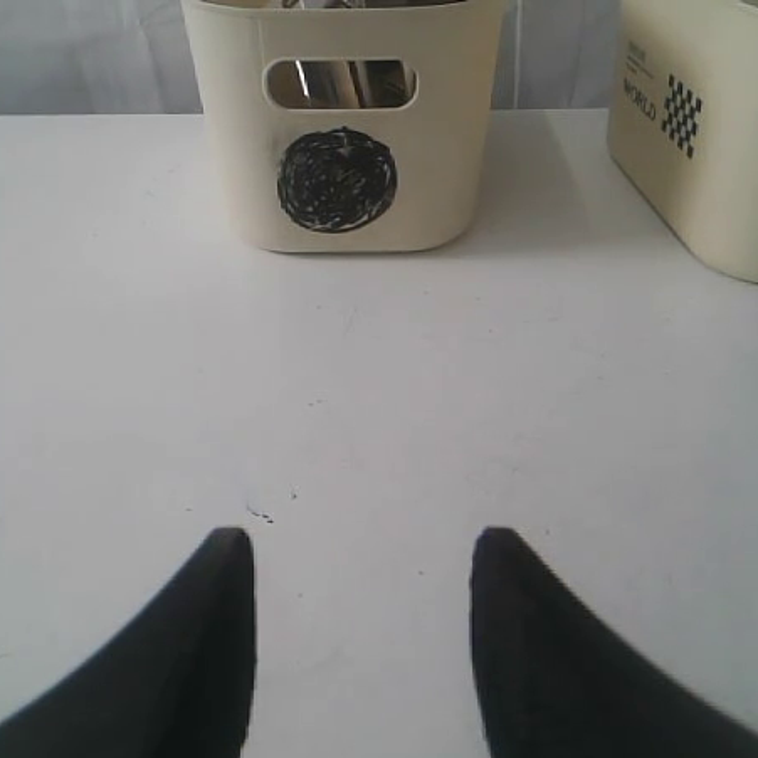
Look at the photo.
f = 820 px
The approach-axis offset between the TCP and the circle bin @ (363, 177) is 14.4 in.
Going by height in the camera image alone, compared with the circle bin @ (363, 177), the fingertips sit lower.
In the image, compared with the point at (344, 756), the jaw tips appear higher.
